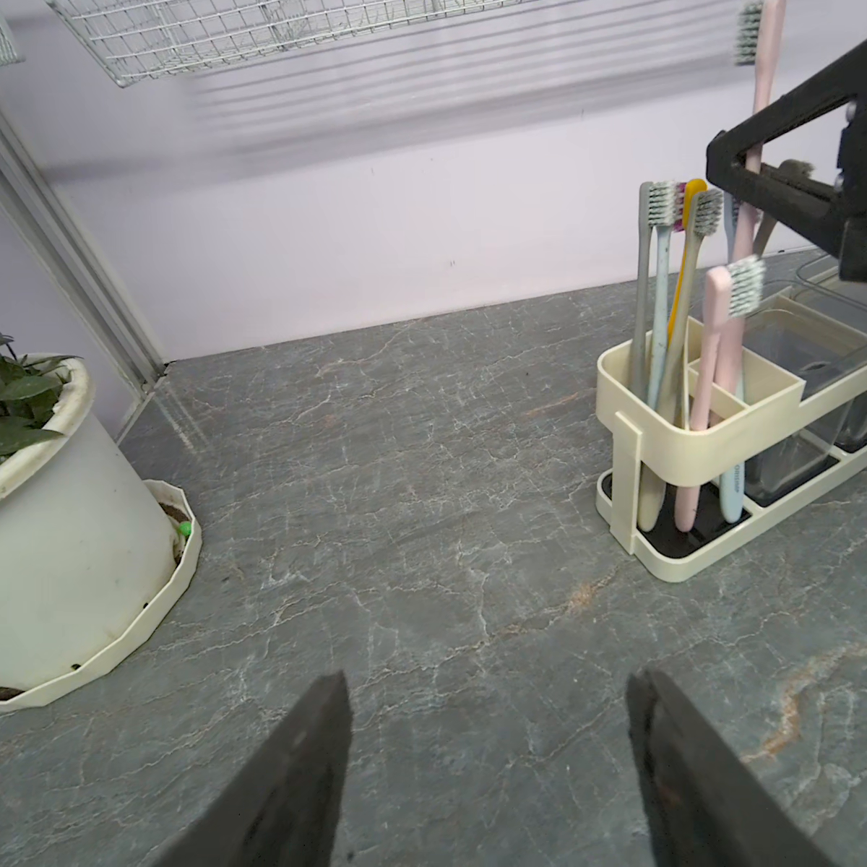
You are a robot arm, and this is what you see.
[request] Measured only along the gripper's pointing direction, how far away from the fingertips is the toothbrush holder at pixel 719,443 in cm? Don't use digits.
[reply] fifteen centimetres
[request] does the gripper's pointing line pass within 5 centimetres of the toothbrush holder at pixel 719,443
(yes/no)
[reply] no
